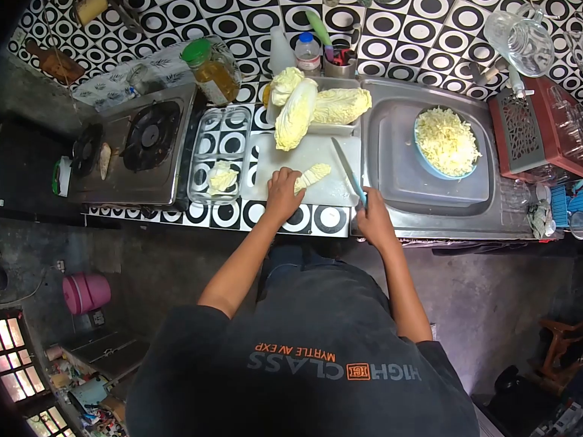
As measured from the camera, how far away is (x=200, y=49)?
0.435 metres

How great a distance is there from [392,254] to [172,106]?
0.712 m

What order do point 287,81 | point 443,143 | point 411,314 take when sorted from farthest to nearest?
point 287,81, point 443,143, point 411,314

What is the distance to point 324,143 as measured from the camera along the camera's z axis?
618 mm

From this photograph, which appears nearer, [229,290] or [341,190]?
[229,290]

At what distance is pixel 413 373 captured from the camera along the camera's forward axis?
19.7cm

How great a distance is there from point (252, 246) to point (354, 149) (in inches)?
14.86

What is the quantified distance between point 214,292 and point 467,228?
2.272 feet

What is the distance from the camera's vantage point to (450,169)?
459 mm

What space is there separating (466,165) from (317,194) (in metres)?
0.407

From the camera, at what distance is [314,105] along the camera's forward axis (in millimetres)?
517

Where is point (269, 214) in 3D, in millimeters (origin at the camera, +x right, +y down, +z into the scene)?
(-51, -9, 533)

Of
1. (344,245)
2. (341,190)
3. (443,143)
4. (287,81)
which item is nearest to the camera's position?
(443,143)

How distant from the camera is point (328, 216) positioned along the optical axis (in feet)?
2.037

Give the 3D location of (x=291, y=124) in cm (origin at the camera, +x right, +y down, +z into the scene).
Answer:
(-0.4, -21.2, 49.5)

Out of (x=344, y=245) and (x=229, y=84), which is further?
(x=344, y=245)

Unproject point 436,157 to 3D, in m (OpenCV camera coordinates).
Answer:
(0.343, -0.146, 0.463)

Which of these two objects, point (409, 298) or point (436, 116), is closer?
point (409, 298)

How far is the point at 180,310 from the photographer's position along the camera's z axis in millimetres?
329

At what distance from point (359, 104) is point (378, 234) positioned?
11.66 inches

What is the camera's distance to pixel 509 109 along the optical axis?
43.2 centimetres

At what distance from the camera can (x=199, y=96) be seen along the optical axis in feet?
2.256

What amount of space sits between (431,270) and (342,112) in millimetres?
1310
